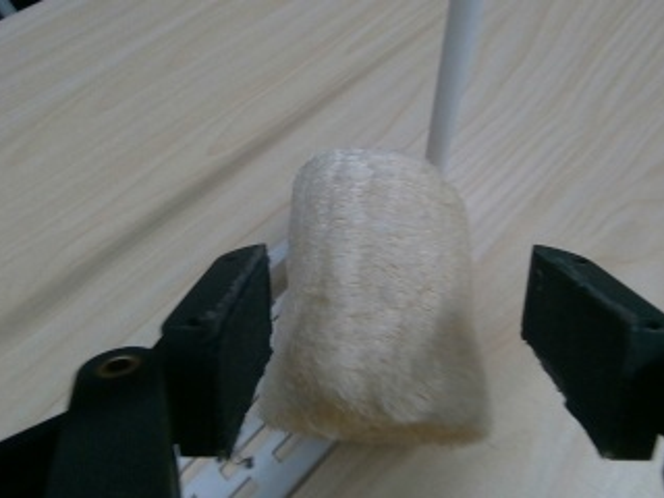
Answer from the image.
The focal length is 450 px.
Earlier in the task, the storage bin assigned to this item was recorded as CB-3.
(1) I need the actual distance from the cream fuzzy roll at x=376, y=301 to point x=156, y=191, not the on-screen one. Report lengths in centimetres. Number only.
Solution: 14.2
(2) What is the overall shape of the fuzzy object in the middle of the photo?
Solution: It is roughly cylindrical with a rounded top and a wider base.
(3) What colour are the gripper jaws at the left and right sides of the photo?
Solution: The gripper jaws are black.
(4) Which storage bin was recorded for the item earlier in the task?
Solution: Bin CB-3
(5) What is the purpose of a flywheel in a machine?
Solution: A flywheel stores rotational energy and helps to keep the machine's speed steady.
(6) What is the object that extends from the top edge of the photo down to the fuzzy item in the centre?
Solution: A thin, pale rod
